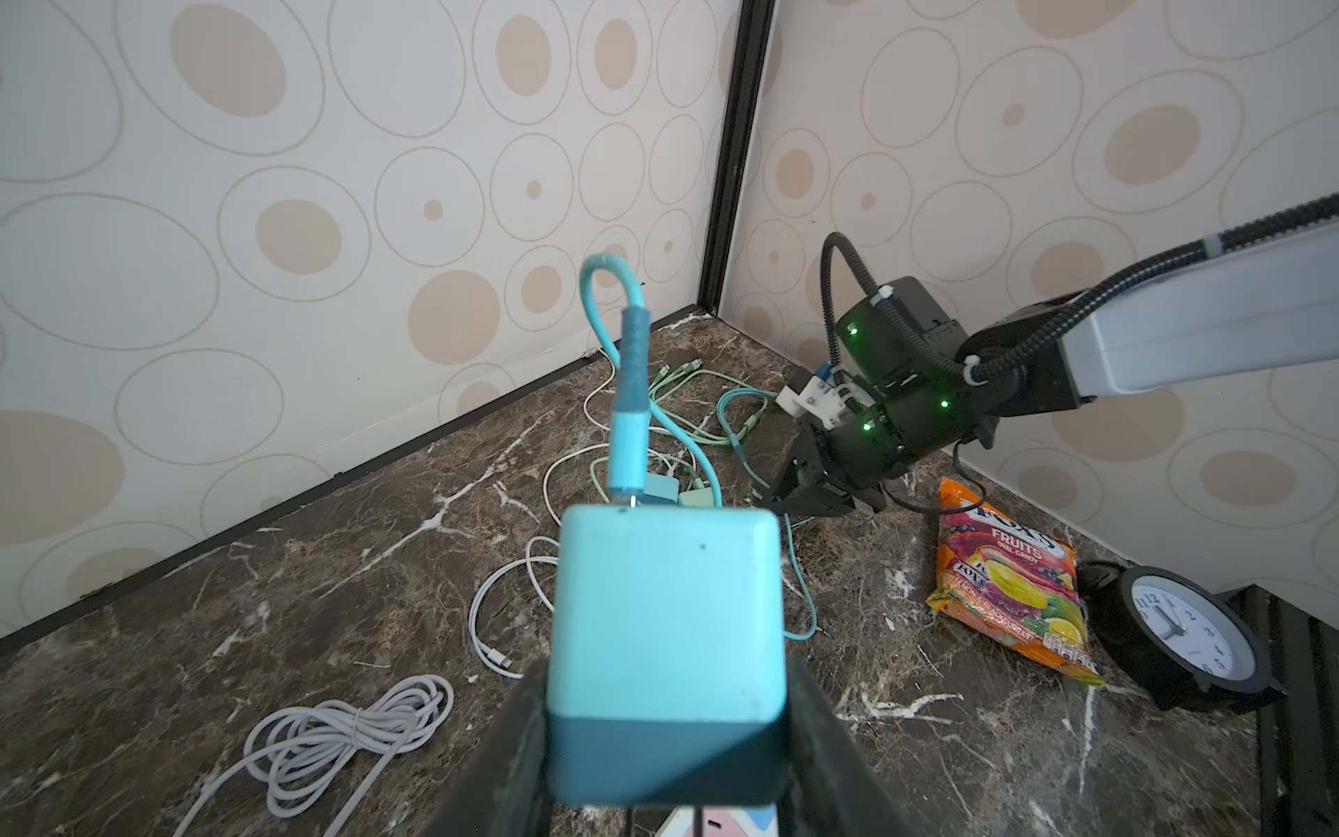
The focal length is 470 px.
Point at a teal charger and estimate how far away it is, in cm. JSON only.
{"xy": [667, 664], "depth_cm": 7.7}
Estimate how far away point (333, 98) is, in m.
0.358
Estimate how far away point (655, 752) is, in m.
0.075
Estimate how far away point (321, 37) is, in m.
0.336
